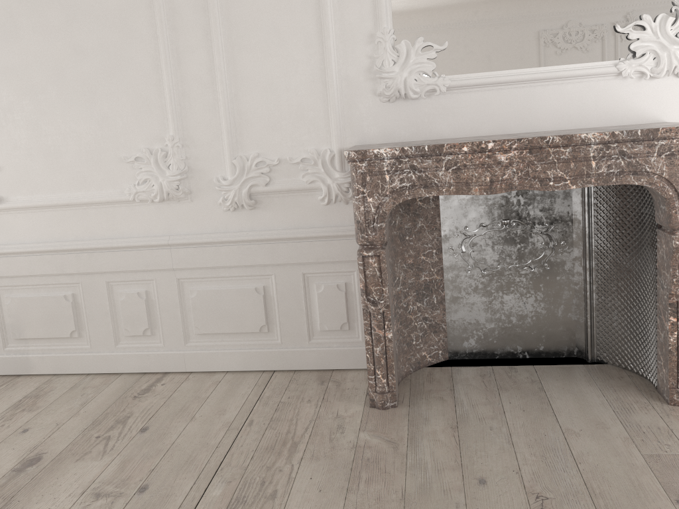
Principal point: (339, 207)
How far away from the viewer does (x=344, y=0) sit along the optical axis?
2977 mm

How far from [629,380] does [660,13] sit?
178 centimetres

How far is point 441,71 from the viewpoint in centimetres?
297

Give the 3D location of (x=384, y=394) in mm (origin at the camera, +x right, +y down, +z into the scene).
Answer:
(216, 886, 2786)

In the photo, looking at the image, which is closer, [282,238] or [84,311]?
[282,238]

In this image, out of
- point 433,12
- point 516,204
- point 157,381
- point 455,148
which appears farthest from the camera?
point 157,381

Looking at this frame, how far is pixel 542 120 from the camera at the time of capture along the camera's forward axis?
2.94 m

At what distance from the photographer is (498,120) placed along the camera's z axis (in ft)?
9.72

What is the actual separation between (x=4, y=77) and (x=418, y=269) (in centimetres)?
255

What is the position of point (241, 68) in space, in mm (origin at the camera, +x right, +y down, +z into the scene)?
(-522, -737, 3107)

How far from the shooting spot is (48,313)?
3477 millimetres

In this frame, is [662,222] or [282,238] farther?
[282,238]

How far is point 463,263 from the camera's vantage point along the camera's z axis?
321 centimetres

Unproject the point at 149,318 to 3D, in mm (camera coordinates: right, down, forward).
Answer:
(-1103, 644, 3403)

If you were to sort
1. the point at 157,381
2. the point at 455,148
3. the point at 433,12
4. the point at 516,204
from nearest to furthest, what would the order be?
the point at 455,148 < the point at 433,12 < the point at 516,204 < the point at 157,381

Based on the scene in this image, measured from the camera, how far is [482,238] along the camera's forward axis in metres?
3.18

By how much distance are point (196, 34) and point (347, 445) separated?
7.16 feet

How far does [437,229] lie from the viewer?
3.19m

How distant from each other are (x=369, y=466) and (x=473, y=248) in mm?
1318

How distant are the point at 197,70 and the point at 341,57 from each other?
0.78 meters

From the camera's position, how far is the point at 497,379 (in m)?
3.01

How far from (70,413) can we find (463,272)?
2.20m

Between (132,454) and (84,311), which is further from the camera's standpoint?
(84,311)
